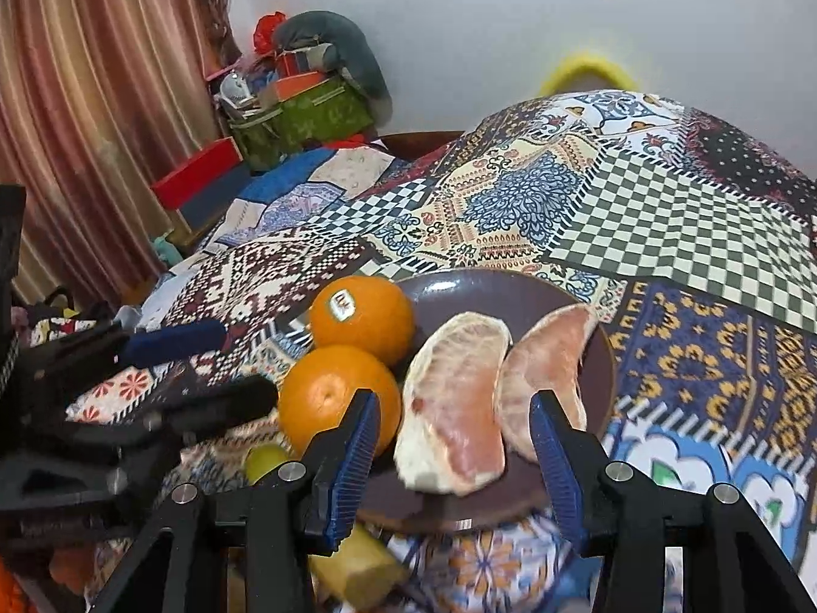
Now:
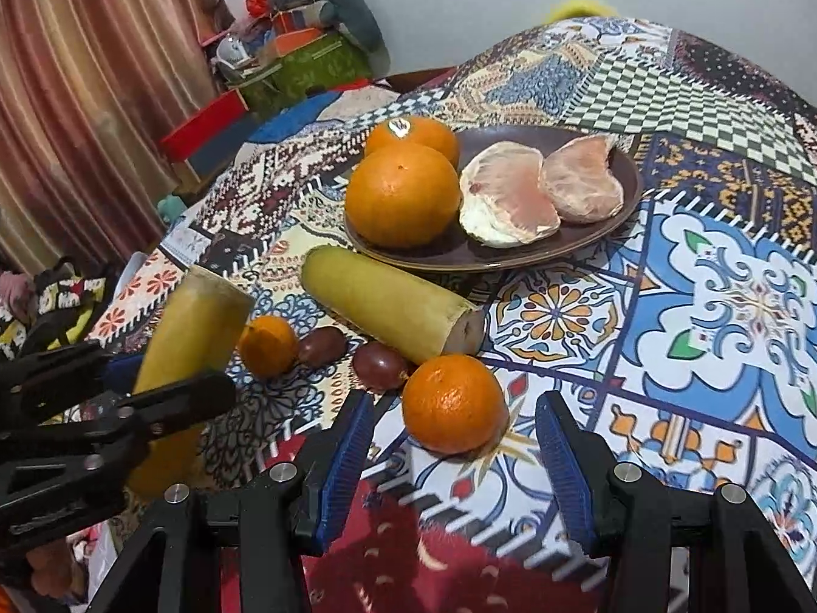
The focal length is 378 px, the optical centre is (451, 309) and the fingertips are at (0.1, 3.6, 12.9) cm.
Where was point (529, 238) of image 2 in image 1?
[465, 491]
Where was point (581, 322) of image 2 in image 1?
[507, 578]
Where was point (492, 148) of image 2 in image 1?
[451, 324]
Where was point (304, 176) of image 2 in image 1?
[260, 312]
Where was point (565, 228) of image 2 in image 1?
[510, 469]
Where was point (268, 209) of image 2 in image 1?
[225, 348]
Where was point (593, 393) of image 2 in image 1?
out of view
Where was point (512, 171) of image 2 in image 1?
[465, 375]
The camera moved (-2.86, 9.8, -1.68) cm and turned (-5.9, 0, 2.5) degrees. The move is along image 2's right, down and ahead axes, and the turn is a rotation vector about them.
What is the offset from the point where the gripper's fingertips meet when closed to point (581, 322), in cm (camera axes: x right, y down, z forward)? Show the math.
Match in image 1: (507, 578)
Lens distortion: too large to triangulate
Depth ≈ 16.1 cm
Right of the camera ≈ 5.7 cm
Down from the camera ≈ 0.6 cm
From the fingertips = (right, down, depth) - fingertips = (5.7, 0.6, 16.1) - (0.1, 3.6, 12.9) = (5.6, -3.0, 3.2) cm
If I closed now, would that point be between the fingertips? no
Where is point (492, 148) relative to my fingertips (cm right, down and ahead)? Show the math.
Match in image 1: (451, 324)
Lens distortion: too large to triangulate
Depth ≈ 24.6 cm
Right of the camera ≈ 2.9 cm
Down from the camera ≈ -11.3 cm
From the fingertips = (right, down, depth) - fingertips = (2.9, -11.3, 24.6) - (0.1, 3.6, 12.9) = (2.8, -14.9, 11.7) cm
If I closed now, would that point be between the fingertips? no
